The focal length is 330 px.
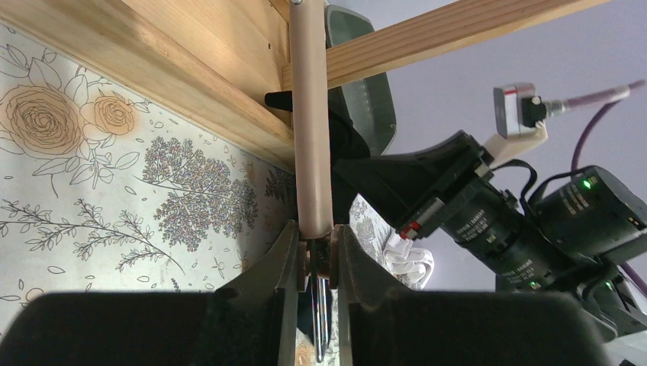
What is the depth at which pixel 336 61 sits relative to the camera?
15.25 inches

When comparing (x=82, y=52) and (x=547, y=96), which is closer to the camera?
(x=82, y=52)

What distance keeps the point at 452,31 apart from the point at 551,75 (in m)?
0.58

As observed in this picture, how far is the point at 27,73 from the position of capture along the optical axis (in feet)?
0.57

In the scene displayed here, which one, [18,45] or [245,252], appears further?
[245,252]

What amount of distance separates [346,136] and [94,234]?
0.22 m

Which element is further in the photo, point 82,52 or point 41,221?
point 82,52

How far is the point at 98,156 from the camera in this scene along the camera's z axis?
0.20 meters

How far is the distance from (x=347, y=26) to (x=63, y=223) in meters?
0.59

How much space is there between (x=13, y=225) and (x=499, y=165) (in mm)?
325

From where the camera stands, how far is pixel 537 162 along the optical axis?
2.472ft

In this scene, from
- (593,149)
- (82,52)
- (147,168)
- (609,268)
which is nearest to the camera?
(82,52)

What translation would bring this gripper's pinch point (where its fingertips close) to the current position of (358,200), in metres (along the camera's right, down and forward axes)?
(0.069, 0.010, 0.488)

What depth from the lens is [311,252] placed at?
131mm

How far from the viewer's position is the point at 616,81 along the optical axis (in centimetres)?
69.6

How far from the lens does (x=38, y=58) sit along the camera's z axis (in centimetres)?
18.0

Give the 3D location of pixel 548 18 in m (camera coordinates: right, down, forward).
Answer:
(0.212, -0.158, 0.307)

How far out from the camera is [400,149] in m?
0.89

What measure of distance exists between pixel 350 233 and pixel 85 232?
16.0 centimetres

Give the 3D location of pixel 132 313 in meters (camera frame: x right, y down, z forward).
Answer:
(-0.019, 0.013, 0.033)

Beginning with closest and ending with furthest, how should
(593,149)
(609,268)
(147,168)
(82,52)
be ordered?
(82,52), (147,168), (609,268), (593,149)

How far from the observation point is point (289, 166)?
383 mm

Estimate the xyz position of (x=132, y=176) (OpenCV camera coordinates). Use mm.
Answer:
(-129, -6, 219)

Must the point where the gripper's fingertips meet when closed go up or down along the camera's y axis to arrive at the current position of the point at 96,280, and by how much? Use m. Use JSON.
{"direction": "down", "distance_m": 0.036}

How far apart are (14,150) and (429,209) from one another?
0.27m

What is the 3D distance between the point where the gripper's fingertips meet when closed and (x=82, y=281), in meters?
0.14

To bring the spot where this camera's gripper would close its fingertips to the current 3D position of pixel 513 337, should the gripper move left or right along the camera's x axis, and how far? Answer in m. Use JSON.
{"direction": "right", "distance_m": 0.021}
